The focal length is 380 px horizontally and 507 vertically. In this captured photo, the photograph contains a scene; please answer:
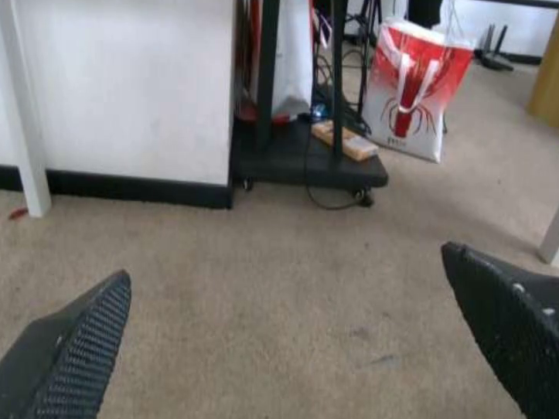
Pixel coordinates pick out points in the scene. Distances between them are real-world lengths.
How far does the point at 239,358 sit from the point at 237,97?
645mm

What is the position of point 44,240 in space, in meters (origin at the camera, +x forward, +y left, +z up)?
(0.737, 0.483, -0.047)

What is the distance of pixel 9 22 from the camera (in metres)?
0.664

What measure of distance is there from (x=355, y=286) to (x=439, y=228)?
341mm

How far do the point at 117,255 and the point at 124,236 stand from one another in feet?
0.181

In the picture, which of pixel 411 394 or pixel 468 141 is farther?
pixel 468 141

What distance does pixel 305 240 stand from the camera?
86.0 cm

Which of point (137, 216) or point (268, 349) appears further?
point (137, 216)

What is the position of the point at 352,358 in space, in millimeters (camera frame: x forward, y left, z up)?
(622, -122, -186)

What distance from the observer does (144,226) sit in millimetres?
813

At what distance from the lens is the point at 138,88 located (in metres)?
0.793

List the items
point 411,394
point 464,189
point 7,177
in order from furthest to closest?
point 464,189
point 7,177
point 411,394

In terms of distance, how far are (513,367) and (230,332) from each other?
565mm

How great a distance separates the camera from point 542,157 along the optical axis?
147.8 centimetres

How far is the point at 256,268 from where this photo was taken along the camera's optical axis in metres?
0.761

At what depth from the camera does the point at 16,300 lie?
0.612 m

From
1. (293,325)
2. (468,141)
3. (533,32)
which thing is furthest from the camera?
(533,32)

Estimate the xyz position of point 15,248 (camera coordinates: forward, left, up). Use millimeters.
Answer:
(706, 525, -58)

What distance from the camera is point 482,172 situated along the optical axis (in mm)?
1291

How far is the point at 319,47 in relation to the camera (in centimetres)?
118.9

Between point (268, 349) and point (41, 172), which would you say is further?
point (41, 172)

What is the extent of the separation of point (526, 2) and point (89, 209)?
9.583ft

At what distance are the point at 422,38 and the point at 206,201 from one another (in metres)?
0.805
